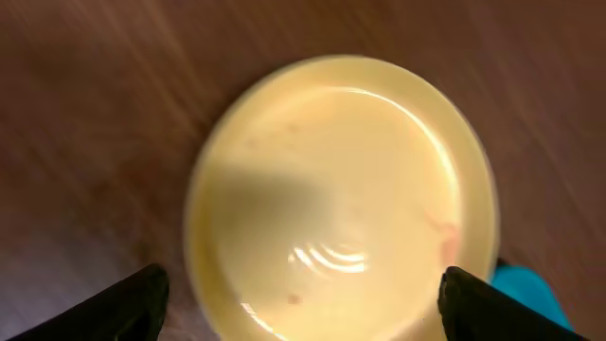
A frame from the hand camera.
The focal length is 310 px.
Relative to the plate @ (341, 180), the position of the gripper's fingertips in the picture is lower.
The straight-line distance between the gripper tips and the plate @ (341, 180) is 10.8cm.
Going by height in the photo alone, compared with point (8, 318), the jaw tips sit higher.
